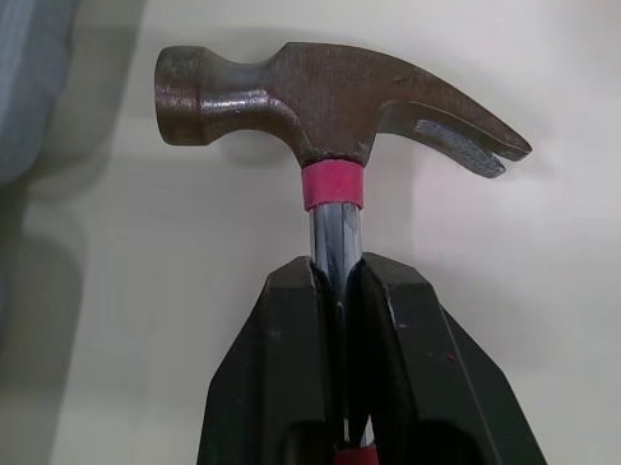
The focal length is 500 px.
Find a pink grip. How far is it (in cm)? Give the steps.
Location: (329, 180)
Edge pixels: (302, 185), (362, 183)
Size in pixels = sqrt((362 - 302)^2 + (185 - 183)^2) = 60 px
Physical size: about 1.2 cm
Distance = focal length * physical size / size in pixels = 500 * 1.2 / 60 = 10.0 cm
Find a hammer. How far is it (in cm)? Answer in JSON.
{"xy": [323, 97], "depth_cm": 10.0}
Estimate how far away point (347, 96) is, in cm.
10.0
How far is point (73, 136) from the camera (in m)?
0.119
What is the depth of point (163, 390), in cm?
11.0
